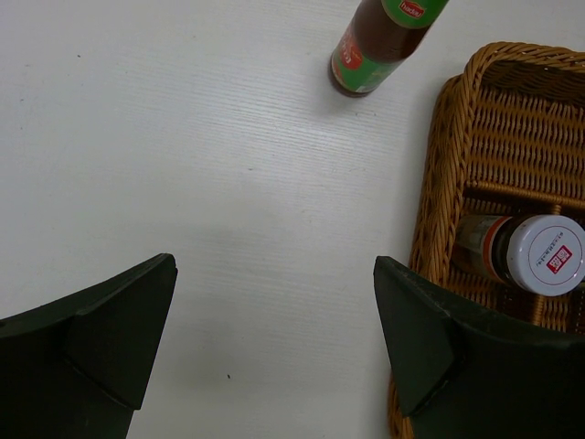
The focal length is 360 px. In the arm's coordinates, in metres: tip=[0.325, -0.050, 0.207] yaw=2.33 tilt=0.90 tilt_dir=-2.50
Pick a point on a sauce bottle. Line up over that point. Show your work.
Sauce bottle: pixel (387, 29)
Going straight down, the gripper lands at: (253, 241)
Error right in the image ≈ 0.082 m
Error up in the image ≈ 0.143 m
Image right, in the arm's axes = (cos(yaw), sin(yaw)) = (cos(2.33), sin(2.33)) = (-0.688, 0.725)
Image up, in the arm's axes = (-sin(yaw), cos(yaw)) = (-0.725, -0.688)
Move = error right · image right + error up · image up = 0.082 · (-0.688, 0.725) + 0.143 · (-0.725, -0.688) = (-0.160, -0.039) m
Goal = tip + move = (0.325, -0.050) + (-0.160, -0.039) = (0.165, -0.089) m
Length of the move = √((-0.160)² + (-0.039)²) = 0.165 m
Already lined up (within 0.02 m)? 0.165 ≥ 0.02, so no
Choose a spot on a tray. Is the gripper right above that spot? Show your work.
Tray: pixel (506, 153)
Going straight down, the gripper lands at: (253, 241)
Error right in the image ≈ 0.255 m
Error up in the image ≈ 0.089 m
Image right, in the arm's axes = (cos(yaw), sin(yaw)) = (cos(2.33), sin(2.33)) = (-0.688, 0.725)
Image up, in the arm's axes = (-sin(yaw), cos(yaw)) = (-0.725, -0.688)
Move = error right · image right + error up · image up = 0.255 · (-0.688, 0.725) + 0.089 · (-0.725, -0.688) = (-0.240, 0.124) m
Goal = tip + move = (0.325, -0.050) + (-0.240, 0.124) = (0.085, 0.074) m
Length of the move = √((-0.240)² + 0.124²) = 0.270 m
Lined up (within 0.02 m)? 0.270 ≥ 0.02, so no
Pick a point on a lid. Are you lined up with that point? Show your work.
Lid: pixel (545, 249)
Going straight down, the gripper lands at: (253, 241)
Error right in the image ≈ 0.212 m
Error up in the image ≈ -0.002 m
Image right, in the arm's axes = (cos(yaw), sin(yaw)) = (cos(2.33), sin(2.33)) = (-0.688, 0.725)
Image up, in the arm's axes = (-sin(yaw), cos(yaw)) = (-0.725, -0.688)
Move = error right · image right + error up · image up = 0.212 · (-0.688, 0.725) + (-0.002) · (-0.725, -0.688) = (-0.144, 0.155) m
Goal = tip + move = (0.325, -0.050) + (-0.144, 0.155) = (0.181, 0.105) m
Length of the move = √((-0.144)² + 0.155²) = 0.212 m
Lined up (within 0.02 m)? 0.212 ≥ 0.02, so no
